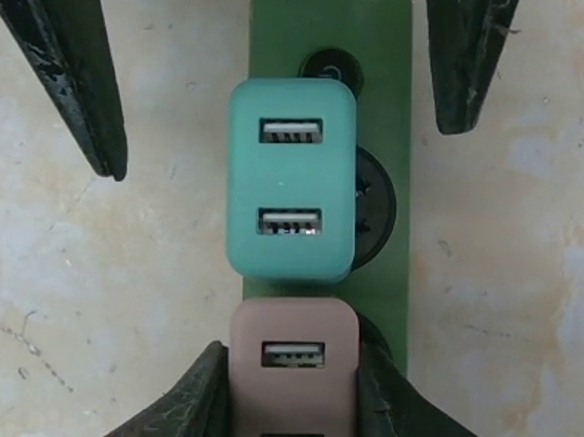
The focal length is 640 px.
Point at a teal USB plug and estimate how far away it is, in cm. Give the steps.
Position in the image: (293, 115)
Endpoints: (291, 78), (291, 279)
Size in pixels = 279 - 78 = 201 px
Actual size ≈ 3.9 cm
Distance from the camera = focal length × actual size / size in pixels = 640 × 3.9 / 201 = 12.4 cm
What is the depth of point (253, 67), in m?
0.174
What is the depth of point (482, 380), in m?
0.207
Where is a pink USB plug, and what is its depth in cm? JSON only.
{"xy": [293, 334], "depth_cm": 12.4}
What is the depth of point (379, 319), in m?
0.176
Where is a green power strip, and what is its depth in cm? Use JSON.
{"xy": [320, 9], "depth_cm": 17.5}
